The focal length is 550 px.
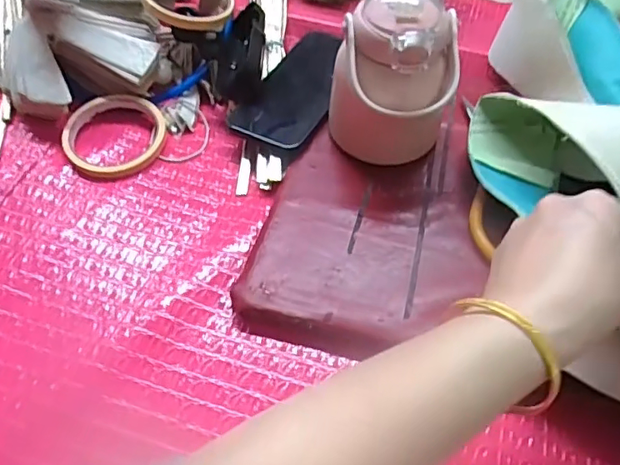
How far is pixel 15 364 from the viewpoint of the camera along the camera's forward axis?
1.232 feet

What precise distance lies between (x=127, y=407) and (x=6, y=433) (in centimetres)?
7.5

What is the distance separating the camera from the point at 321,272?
1.328 feet

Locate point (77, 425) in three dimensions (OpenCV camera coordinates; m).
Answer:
(-0.148, 0.123, 0.353)

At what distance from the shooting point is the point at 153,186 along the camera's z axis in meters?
0.484

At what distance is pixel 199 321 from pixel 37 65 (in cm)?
28.0

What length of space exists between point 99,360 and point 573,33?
1.520ft

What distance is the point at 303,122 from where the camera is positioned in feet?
1.604

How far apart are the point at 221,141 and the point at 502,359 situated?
14.78 inches

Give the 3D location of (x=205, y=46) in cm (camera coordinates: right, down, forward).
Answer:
(-10.1, -18.1, 53.7)

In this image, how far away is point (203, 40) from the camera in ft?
1.757

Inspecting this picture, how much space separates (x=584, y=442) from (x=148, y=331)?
0.979ft

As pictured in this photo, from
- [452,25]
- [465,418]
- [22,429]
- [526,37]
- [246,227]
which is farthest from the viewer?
[526,37]

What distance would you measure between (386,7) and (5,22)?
1.343 feet

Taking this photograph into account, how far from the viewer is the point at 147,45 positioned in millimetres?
506

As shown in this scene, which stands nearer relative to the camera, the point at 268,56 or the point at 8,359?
the point at 8,359

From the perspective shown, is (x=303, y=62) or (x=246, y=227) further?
(x=303, y=62)

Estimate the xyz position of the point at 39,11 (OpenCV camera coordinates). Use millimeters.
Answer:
(-238, -195, 488)

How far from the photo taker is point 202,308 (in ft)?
1.326

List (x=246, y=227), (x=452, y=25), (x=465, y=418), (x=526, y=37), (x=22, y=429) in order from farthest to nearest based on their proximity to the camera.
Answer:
(x=526, y=37) > (x=246, y=227) > (x=452, y=25) > (x=22, y=429) > (x=465, y=418)

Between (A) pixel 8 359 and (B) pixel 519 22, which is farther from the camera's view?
(B) pixel 519 22

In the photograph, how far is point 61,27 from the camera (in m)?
0.501

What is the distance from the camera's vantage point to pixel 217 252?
43.7 cm
